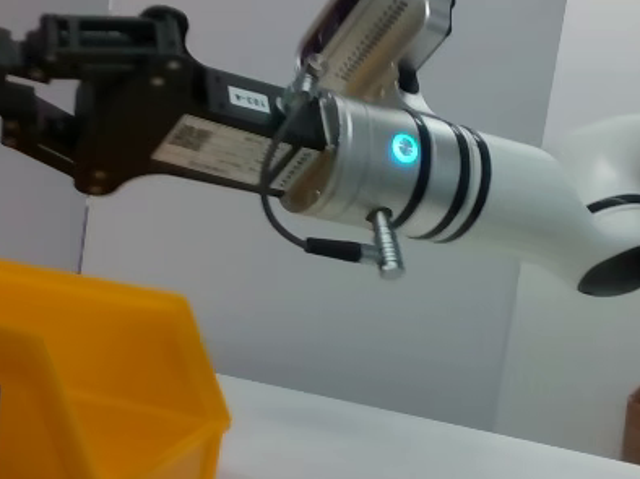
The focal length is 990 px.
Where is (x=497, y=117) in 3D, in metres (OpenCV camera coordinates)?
(0.161, -0.110, 0.897)

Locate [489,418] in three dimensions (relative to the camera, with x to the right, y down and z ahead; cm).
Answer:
(15.9, 16.7, 91.8)

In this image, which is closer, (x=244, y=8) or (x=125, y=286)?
(x=125, y=286)

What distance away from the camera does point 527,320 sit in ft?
9.000

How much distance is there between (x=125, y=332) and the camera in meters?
0.515

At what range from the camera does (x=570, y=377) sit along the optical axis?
2729mm

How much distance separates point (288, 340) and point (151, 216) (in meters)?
0.168

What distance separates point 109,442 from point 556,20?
581mm

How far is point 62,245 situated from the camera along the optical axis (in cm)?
87.4

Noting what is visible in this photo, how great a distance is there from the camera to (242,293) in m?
0.910

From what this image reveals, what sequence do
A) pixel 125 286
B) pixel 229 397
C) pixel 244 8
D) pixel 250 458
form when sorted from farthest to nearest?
pixel 244 8, pixel 229 397, pixel 250 458, pixel 125 286

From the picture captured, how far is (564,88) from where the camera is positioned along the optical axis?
2.629 meters

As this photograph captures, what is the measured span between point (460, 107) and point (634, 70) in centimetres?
185.4

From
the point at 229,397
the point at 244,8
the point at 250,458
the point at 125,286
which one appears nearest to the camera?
the point at 125,286

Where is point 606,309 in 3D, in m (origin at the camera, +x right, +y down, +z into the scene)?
(0.791, 0.193, 2.716)

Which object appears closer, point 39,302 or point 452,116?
point 39,302

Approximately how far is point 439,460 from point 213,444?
0.246 meters

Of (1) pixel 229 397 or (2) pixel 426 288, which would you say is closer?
(1) pixel 229 397

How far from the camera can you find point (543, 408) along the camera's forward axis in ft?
8.987

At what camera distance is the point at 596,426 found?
8.914ft

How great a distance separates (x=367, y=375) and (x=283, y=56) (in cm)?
30.3

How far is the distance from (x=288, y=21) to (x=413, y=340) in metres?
0.310

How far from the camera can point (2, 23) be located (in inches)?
29.22
